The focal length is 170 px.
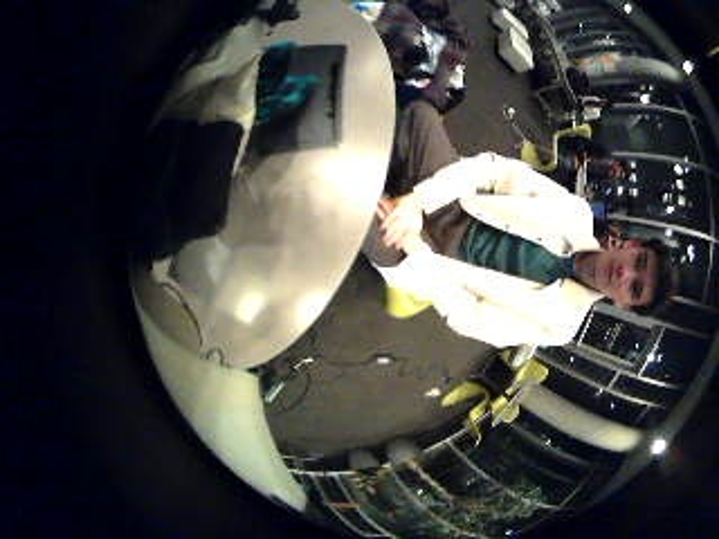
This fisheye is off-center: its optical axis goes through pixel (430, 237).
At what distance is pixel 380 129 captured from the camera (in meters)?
0.251

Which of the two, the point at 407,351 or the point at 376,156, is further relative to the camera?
the point at 407,351

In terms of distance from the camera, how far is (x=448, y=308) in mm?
442

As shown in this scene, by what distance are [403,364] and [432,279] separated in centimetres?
133.2

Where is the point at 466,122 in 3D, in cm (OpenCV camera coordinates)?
(29.2, -96.7, 123.2)

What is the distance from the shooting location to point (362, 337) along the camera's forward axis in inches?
41.28

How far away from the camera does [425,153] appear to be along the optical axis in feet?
1.579

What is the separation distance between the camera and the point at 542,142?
201.0 centimetres

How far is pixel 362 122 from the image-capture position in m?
0.233

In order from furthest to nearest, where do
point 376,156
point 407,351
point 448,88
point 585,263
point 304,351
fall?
point 407,351 → point 304,351 → point 448,88 → point 585,263 → point 376,156

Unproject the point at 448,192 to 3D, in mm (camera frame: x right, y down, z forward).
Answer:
(50, -134, 488)

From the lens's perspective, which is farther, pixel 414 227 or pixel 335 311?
pixel 335 311

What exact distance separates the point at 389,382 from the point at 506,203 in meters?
1.728

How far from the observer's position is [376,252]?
0.459 m

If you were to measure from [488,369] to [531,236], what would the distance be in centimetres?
282.5

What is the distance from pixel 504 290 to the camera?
0.429m

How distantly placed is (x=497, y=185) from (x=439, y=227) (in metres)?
0.235

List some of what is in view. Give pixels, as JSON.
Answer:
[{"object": "table", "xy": [270, 225]}, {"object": "cloth", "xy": [293, 90]}]
